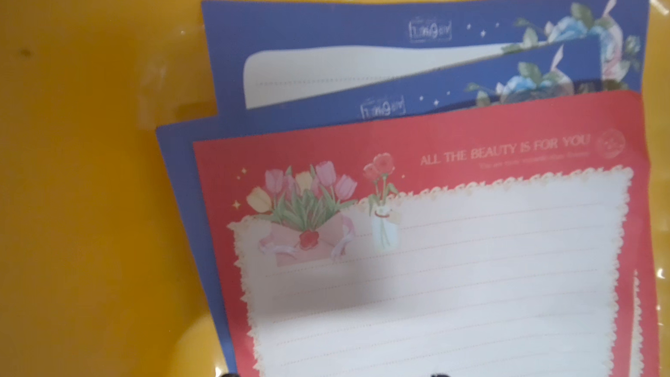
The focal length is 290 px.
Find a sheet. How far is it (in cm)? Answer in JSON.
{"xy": [395, 289], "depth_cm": 12.1}
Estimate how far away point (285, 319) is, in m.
0.119
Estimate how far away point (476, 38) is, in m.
0.106
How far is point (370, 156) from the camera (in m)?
0.109
